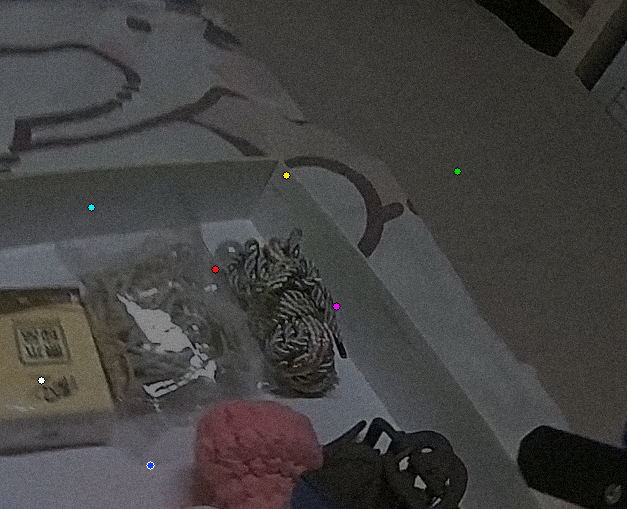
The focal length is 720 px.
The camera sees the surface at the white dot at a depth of 11in.
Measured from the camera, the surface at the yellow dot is 18in away.
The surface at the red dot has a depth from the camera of 15in.
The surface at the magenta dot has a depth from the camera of 17in.
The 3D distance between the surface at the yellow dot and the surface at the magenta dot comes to 3in.
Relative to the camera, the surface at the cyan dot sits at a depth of 15in.
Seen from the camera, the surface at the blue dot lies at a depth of 12in.
